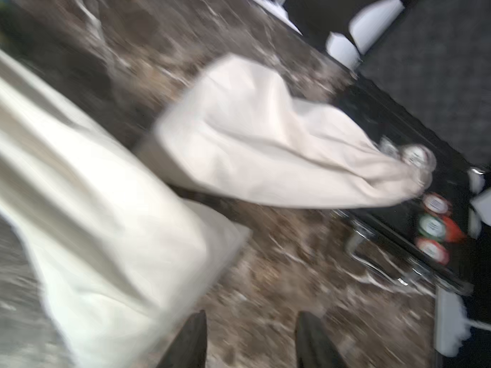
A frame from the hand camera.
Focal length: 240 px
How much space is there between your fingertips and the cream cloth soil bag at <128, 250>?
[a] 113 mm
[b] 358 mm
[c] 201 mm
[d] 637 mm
[a] 113 mm
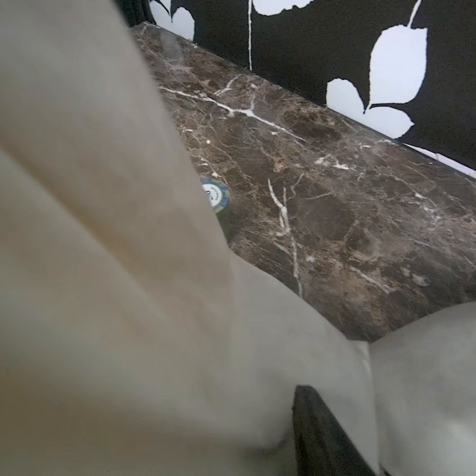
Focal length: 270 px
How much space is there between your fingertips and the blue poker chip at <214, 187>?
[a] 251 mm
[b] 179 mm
[b] 179 mm
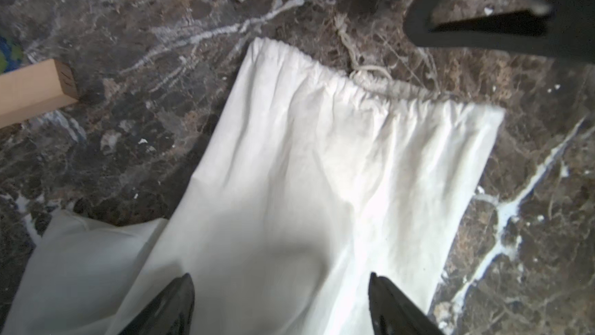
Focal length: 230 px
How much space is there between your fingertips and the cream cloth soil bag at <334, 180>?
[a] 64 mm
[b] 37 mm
[a] 64 mm
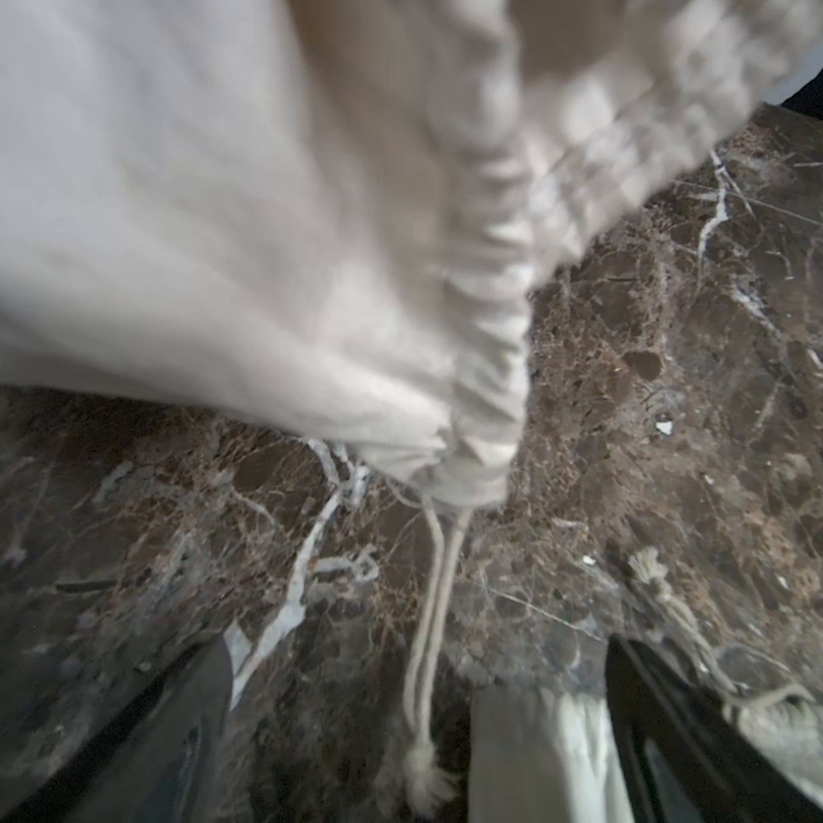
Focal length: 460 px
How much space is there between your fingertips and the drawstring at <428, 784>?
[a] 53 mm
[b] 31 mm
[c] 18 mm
[a] 53 mm
